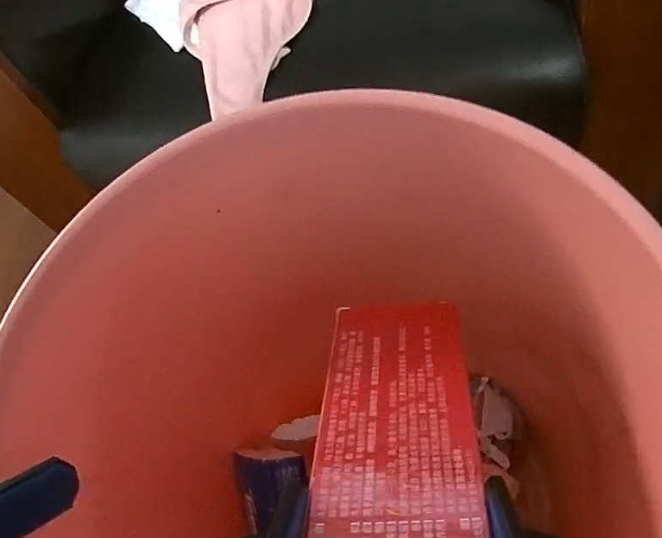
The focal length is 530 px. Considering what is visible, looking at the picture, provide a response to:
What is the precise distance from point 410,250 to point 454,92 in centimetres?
26.9

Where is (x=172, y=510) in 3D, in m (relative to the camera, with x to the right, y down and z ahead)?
(-0.075, 0.106, 0.215)

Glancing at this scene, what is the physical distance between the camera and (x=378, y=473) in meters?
0.11

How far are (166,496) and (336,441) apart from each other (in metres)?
0.13

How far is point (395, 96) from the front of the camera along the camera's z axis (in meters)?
0.15

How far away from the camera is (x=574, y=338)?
0.532 ft

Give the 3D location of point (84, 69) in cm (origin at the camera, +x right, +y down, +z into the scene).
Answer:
(-30.6, -25.5, 57.6)

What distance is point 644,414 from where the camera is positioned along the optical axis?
0.12 meters

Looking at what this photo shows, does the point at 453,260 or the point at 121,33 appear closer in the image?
the point at 453,260

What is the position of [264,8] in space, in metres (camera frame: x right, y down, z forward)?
(-0.070, -0.257, 0.476)

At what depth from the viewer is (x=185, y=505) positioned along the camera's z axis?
0.22m

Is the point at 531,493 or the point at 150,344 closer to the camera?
the point at 150,344

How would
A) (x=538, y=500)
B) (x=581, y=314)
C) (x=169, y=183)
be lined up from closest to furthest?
1. (x=581, y=314)
2. (x=169, y=183)
3. (x=538, y=500)

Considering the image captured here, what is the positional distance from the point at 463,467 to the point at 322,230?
110 mm

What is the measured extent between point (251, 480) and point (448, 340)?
140 millimetres

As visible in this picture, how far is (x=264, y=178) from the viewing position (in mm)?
182

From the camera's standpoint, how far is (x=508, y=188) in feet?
0.48

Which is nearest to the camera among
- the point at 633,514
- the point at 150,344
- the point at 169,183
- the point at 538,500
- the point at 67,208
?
the point at 633,514

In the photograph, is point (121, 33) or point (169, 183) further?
point (121, 33)

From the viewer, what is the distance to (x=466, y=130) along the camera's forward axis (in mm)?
142

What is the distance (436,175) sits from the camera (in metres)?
0.16

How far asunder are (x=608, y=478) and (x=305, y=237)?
0.14 m

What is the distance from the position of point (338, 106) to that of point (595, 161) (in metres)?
0.43
